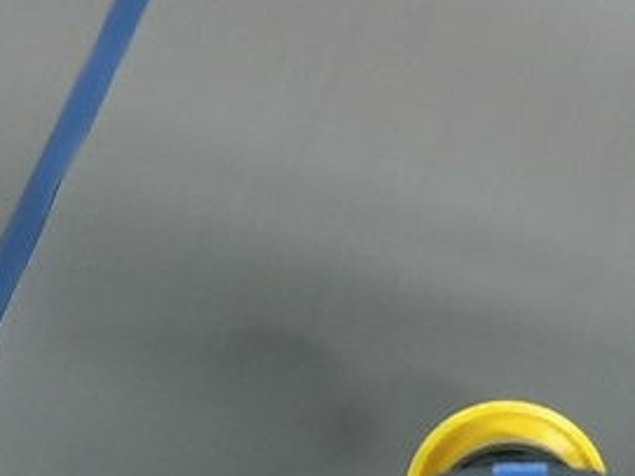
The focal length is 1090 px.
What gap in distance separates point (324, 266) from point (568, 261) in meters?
0.077

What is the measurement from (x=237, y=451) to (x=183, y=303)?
4.8cm

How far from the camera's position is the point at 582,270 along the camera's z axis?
338 millimetres

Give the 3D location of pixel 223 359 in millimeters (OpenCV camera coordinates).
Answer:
(-28, 36, 329)

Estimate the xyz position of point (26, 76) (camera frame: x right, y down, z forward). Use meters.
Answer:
(-0.090, -0.050, 0.356)

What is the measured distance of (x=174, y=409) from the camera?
1.064ft

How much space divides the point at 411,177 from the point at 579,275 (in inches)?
2.45

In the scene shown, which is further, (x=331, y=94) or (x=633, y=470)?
(x=331, y=94)

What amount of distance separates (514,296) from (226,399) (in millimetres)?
94

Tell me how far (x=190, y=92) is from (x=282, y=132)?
32 millimetres

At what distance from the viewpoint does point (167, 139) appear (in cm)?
35.0

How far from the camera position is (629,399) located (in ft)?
1.068

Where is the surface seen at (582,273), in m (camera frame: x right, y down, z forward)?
(0.084, 0.011, 0.338)

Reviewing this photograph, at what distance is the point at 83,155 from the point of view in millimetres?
348

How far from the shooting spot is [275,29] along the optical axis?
362 mm

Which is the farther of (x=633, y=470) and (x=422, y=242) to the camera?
(x=422, y=242)

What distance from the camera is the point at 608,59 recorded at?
360 mm

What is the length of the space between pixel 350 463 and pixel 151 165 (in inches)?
4.37

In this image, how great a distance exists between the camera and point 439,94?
356 millimetres

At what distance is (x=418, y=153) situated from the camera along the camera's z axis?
1.146 ft
